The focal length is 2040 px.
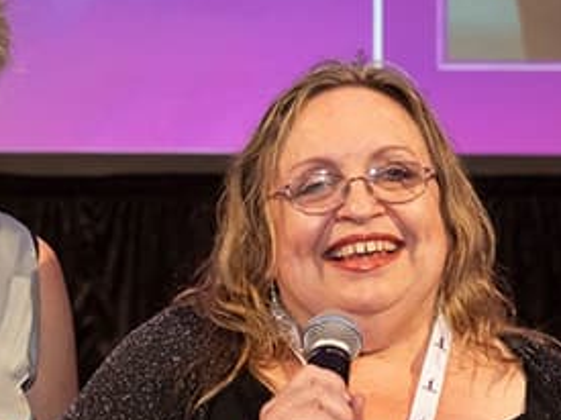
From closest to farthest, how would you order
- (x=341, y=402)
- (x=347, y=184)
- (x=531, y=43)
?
1. (x=341, y=402)
2. (x=347, y=184)
3. (x=531, y=43)

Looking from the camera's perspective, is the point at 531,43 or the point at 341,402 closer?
the point at 341,402

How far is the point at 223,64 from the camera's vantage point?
6.14 meters

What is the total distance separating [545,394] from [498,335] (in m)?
0.12

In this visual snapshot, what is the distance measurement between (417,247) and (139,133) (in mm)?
3798

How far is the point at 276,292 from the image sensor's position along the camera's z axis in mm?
2534

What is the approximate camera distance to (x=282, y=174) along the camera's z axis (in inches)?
96.6

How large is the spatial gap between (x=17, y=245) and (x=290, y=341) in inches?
22.4

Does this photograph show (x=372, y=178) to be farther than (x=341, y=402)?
Yes

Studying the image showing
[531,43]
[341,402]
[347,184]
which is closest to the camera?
[341,402]

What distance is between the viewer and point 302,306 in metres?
2.45

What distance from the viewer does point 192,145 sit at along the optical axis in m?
6.17

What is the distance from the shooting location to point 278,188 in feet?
8.05

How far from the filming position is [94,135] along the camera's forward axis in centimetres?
616

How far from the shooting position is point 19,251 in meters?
2.86

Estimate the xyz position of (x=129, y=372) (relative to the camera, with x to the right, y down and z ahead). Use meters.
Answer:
(-0.18, 0.19, 2.42)

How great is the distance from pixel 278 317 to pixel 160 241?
3852 millimetres

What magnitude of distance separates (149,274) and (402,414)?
3975 millimetres

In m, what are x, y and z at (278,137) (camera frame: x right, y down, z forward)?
(0.00, -0.09, 2.49)

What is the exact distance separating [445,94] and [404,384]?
3.71 m

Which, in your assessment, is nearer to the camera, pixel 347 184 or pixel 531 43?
pixel 347 184

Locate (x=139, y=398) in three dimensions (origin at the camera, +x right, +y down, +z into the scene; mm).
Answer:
(-165, 222, 2395)

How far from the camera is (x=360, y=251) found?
2.39 m
